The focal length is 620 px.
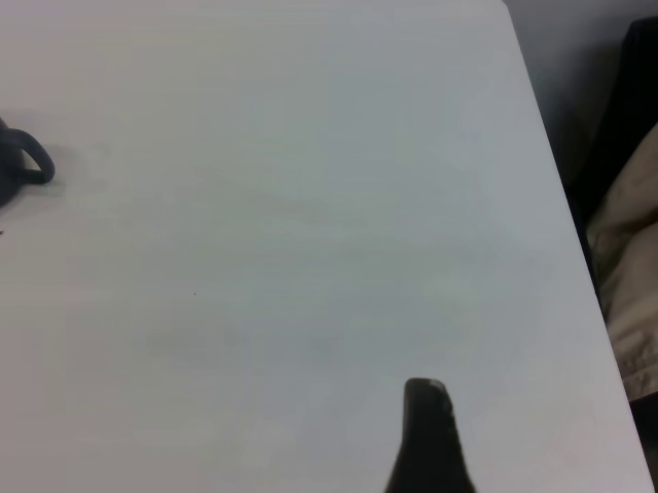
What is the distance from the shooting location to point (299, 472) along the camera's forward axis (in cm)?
44.9

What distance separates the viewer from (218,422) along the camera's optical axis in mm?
466

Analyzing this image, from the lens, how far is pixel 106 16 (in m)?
0.701

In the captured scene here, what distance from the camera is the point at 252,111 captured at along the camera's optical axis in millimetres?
635

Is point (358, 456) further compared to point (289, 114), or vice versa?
point (289, 114)

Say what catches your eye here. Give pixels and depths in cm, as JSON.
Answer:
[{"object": "cup handle", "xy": [27, 165], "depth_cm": 57.2}]

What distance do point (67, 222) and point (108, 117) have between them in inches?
5.00

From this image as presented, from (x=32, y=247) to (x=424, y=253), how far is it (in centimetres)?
33.9

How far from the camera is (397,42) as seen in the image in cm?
69.8

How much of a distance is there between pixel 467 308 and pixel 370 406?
11.9cm

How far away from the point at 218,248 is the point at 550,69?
69.5 centimetres

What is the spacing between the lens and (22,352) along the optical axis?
1.612 ft

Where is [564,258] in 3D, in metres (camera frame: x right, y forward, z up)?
(0.212, 0.553, -0.006)

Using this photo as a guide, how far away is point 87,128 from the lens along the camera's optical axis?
2.017 feet

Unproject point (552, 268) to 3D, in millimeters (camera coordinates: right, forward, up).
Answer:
(199, 546, -15)

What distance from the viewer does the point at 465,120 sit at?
0.638 metres

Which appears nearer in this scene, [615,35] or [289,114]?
[289,114]

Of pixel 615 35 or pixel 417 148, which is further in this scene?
pixel 615 35
